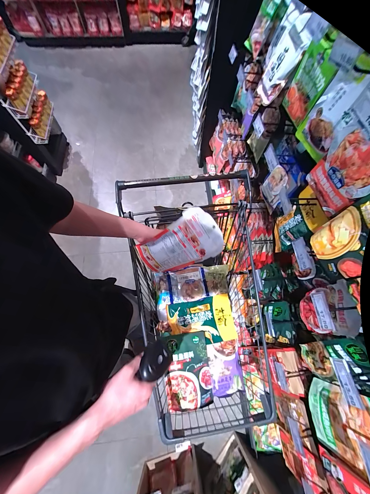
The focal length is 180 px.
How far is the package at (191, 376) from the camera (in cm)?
72.5
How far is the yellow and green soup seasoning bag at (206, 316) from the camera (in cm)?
81.7
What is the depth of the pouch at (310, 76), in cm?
54.8
